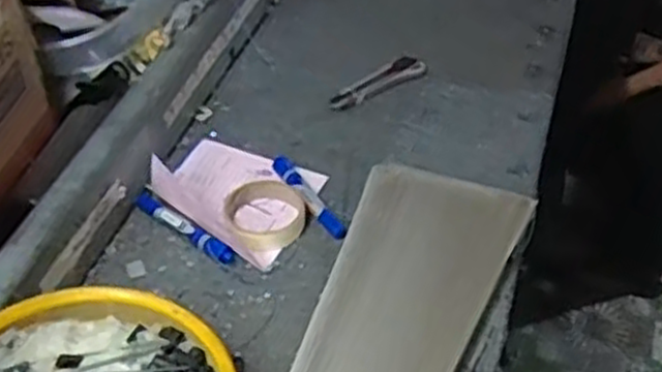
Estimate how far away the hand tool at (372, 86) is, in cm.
102.3
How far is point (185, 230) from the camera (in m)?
0.849
